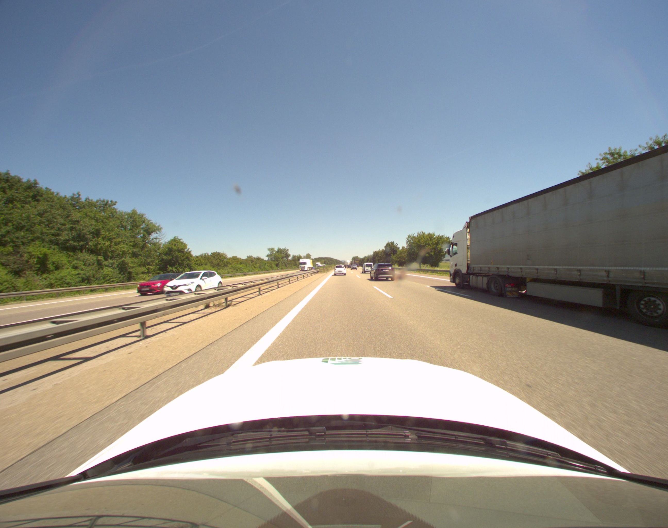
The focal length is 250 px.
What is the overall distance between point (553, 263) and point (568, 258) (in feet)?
2.11

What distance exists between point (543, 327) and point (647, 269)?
2.81m

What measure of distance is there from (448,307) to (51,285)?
3184 cm

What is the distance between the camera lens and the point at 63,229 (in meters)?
25.3

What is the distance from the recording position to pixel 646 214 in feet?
19.2

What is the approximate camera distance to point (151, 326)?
659 centimetres

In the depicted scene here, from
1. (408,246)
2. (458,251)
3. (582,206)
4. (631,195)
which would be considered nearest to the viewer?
(631,195)

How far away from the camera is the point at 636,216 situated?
6058 millimetres

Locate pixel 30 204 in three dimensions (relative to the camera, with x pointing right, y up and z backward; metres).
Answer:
(-36.94, 6.88, -29.93)

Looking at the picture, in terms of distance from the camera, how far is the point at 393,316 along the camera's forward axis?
718 centimetres

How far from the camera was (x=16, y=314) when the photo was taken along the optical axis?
11.2 m

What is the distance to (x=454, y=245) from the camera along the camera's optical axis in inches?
601

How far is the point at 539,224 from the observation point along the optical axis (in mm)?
9006

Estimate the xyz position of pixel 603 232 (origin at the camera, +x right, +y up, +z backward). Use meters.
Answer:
(7.23, 0.79, -6.82)

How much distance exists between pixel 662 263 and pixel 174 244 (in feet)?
173

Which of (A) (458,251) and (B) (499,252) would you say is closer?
(B) (499,252)

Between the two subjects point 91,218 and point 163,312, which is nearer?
point 163,312

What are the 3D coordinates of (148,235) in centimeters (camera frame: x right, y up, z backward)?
(-3853, 547, -5061)

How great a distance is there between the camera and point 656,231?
18.7 feet

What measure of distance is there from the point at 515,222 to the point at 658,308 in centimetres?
526

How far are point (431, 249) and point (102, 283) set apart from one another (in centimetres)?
5022

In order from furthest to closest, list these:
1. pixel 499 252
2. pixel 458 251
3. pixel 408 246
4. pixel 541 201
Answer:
pixel 408 246 → pixel 458 251 → pixel 499 252 → pixel 541 201

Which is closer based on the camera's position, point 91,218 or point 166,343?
point 166,343
